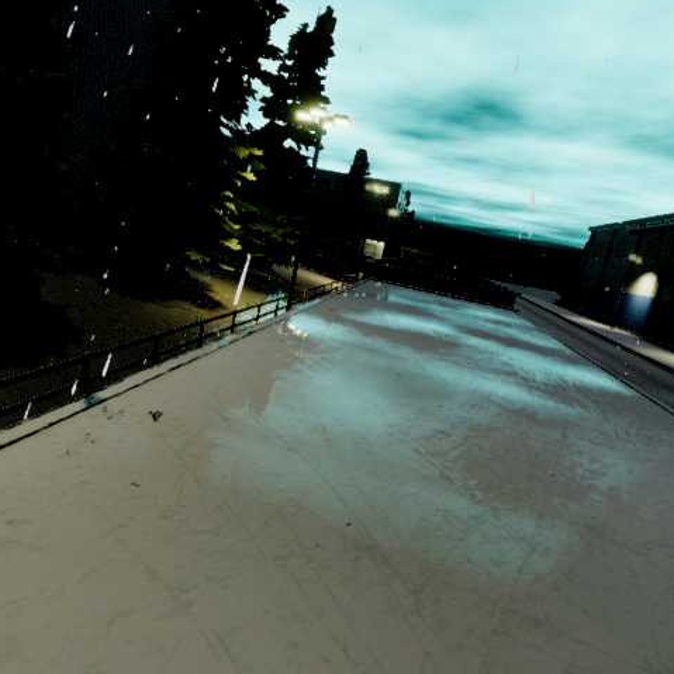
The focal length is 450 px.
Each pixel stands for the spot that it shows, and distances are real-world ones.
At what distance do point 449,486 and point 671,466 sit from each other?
109cm

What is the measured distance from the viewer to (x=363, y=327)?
3261 millimetres

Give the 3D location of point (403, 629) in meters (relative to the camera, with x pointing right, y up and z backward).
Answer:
(0.11, -0.47, -0.74)

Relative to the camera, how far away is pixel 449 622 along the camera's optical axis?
0.78 meters

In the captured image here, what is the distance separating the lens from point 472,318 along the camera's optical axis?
5085 mm

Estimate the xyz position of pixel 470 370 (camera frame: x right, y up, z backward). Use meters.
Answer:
(0.77, -0.19, -2.60)

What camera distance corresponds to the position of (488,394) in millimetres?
2195

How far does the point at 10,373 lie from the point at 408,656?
38.0ft

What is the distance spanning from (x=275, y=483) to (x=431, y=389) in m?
1.17

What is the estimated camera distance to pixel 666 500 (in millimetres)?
1434

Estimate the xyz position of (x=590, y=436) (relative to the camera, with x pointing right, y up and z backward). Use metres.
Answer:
(1.05, -0.41, -1.89)

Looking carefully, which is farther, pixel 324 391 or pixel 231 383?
pixel 324 391

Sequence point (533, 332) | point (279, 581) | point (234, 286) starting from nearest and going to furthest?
point (279, 581) < point (533, 332) < point (234, 286)

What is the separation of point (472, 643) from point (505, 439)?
1.00 metres

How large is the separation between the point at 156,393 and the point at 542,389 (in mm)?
2035

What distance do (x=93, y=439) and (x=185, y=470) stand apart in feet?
0.83

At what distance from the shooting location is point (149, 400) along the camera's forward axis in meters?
1.37

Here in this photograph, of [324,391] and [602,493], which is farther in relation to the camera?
[324,391]

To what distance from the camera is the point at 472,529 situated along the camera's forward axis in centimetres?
106

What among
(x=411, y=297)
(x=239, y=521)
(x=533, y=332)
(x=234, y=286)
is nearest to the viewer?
(x=239, y=521)

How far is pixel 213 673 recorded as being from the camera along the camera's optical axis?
2.00 feet

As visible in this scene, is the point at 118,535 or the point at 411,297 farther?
the point at 411,297

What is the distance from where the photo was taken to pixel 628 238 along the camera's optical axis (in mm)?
69961
